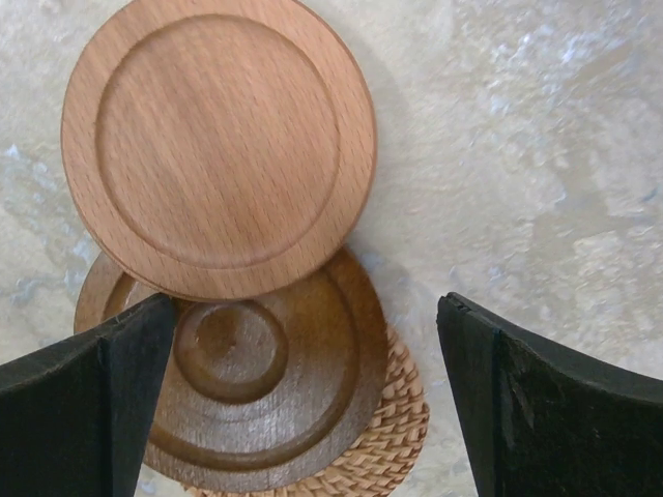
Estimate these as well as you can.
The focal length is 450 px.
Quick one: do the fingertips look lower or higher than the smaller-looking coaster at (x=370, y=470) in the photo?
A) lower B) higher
B
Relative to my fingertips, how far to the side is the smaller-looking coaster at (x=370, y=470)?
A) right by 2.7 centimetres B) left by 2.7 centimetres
A
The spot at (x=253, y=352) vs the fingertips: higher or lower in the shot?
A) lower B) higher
A
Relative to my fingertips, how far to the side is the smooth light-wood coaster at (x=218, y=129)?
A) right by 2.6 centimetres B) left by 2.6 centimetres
B
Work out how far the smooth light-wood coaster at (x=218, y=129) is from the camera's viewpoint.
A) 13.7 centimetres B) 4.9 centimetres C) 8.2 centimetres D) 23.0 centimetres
A
